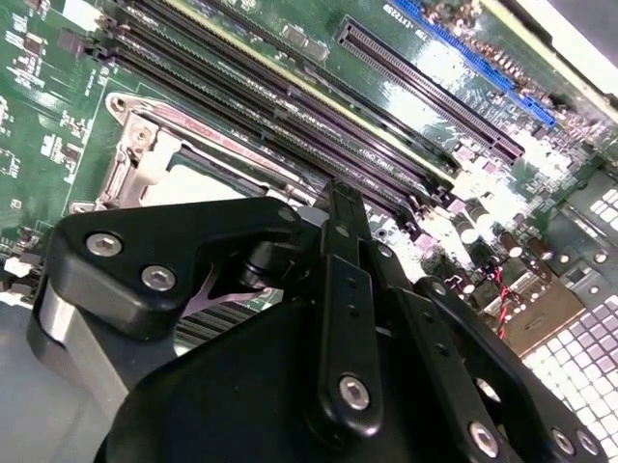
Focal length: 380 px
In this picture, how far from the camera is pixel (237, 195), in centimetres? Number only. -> 16.2
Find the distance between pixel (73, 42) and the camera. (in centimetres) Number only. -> 11.8
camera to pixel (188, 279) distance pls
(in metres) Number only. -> 0.077
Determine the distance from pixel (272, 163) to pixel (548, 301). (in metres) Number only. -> 0.148
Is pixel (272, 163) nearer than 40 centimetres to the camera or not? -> yes
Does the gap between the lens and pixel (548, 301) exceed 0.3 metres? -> no
